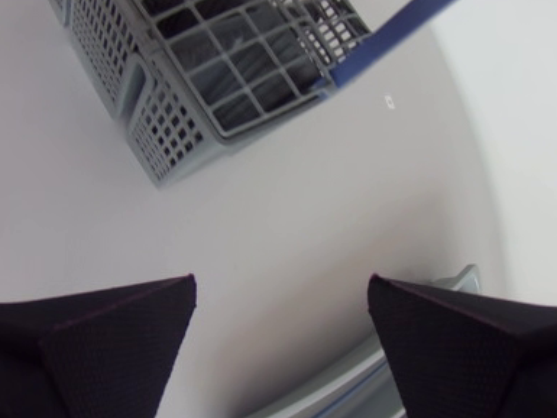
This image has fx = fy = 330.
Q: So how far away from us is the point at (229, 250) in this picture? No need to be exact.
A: 25 cm.
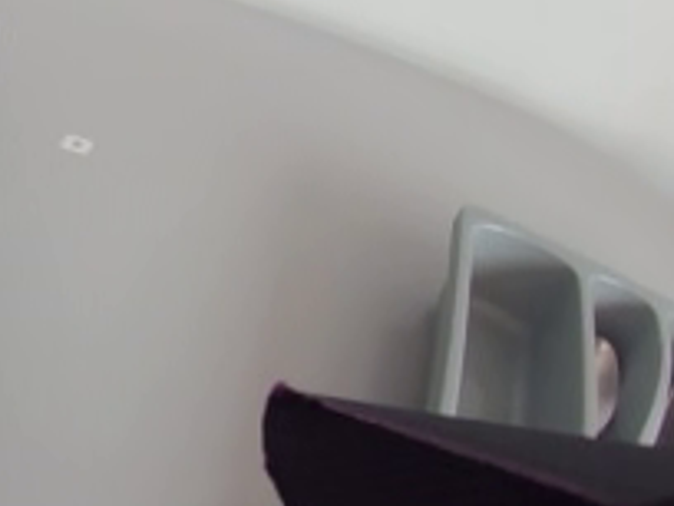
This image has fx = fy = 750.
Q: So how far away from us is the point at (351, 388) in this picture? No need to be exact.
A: 39 cm.
